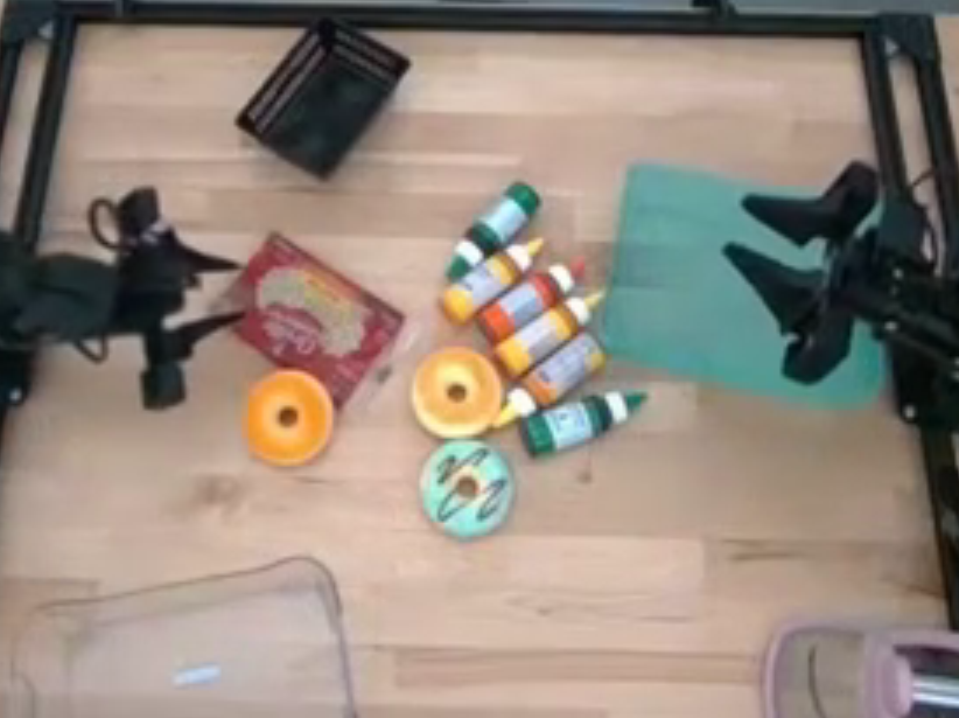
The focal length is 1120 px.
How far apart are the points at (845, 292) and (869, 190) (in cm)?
9.0
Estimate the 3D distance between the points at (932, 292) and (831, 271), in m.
0.073
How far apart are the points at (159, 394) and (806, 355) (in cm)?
50.2
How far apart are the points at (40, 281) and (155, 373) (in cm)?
14.6
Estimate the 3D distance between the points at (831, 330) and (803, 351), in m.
0.025
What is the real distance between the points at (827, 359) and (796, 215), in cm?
13.1
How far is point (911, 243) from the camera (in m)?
0.780
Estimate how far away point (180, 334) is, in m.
0.925
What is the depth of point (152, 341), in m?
0.926
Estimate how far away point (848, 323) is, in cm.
79.8
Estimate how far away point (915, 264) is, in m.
0.780
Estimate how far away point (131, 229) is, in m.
0.933
